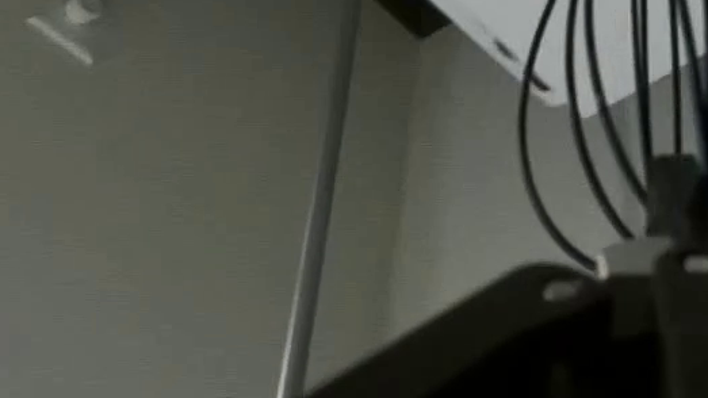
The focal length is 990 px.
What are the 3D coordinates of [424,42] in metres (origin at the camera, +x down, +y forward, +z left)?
(-0.215, 1.359, -0.096)

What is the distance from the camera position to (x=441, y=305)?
3.501ft

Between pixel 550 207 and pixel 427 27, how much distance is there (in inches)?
17.38

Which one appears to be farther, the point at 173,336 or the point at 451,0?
the point at 173,336

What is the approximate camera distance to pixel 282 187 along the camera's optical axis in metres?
1.092

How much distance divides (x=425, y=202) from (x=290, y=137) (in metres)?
0.178

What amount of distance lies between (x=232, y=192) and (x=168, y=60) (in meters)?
0.150

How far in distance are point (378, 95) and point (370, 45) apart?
0.071 metres

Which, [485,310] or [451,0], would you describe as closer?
[485,310]

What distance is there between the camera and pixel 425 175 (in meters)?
1.208

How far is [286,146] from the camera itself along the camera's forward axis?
111.3 centimetres

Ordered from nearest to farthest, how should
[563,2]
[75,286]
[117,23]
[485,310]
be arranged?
[485,310], [563,2], [75,286], [117,23]

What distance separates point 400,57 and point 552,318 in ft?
3.927

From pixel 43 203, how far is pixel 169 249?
0.120 meters

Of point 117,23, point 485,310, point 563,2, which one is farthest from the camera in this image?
point 117,23

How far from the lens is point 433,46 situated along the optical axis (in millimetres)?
1340

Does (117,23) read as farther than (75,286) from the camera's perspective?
Yes

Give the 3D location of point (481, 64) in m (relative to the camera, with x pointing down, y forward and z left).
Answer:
(-0.170, 1.238, -0.159)

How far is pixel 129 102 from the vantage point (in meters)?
1.008

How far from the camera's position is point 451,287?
3.504 ft

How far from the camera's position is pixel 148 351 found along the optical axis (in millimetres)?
936

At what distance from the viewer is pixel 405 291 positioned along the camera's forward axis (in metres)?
1.122

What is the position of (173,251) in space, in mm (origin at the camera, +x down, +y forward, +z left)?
(47, 984, 164)
